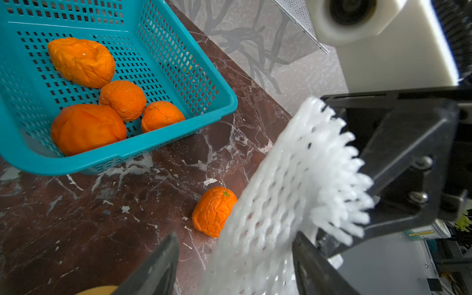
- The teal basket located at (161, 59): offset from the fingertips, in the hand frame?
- Left by 15.9 cm, up by 8.4 cm and forward by 33.8 cm
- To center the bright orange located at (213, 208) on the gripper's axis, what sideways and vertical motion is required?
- Left by 2.8 cm and down by 8.1 cm
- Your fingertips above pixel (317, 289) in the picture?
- Yes
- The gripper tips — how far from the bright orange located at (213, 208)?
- 13.3 cm
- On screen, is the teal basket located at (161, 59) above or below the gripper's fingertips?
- Above
